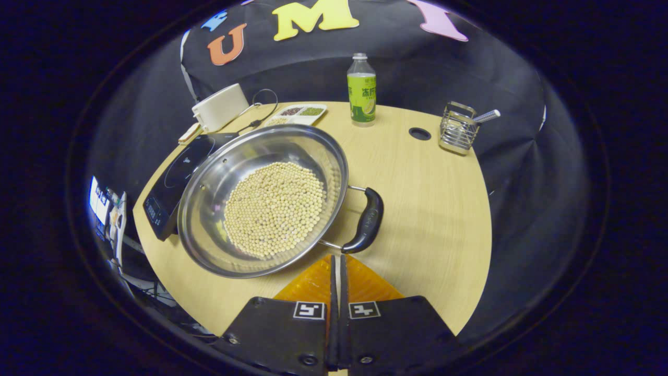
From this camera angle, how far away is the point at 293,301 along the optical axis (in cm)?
6.7

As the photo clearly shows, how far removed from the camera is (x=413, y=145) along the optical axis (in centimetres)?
31.6

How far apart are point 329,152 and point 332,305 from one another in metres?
0.206

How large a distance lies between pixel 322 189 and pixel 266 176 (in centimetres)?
11.1

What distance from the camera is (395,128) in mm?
363

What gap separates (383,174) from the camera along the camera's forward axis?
0.910 ft

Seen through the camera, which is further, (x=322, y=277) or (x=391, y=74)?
(x=391, y=74)

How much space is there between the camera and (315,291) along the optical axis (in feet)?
0.282

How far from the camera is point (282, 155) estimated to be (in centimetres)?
28.5

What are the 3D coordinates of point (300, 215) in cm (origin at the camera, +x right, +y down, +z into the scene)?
(-4.9, 3.7, 22.7)

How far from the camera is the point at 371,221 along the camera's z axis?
0.143 m

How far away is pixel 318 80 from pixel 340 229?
0.634 m

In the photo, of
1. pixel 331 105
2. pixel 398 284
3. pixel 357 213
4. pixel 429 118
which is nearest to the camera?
pixel 398 284

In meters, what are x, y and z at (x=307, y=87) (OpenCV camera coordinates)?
(-0.118, -0.490, 0.555)

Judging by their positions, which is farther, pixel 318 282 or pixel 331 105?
pixel 331 105

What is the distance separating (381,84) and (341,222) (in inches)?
22.32

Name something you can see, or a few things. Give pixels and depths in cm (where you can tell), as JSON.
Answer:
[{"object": "divided dish", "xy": [295, 112], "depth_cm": 45.5}, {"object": "black induction cooktop", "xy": [175, 175]}, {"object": "wooden table", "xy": [433, 209], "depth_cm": 22.2}, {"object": "white toaster", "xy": [219, 107], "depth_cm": 43.8}, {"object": "green bottle", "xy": [361, 91], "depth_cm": 29.4}, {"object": "wire holder", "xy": [455, 128]}]

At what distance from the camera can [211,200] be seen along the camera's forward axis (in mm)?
242
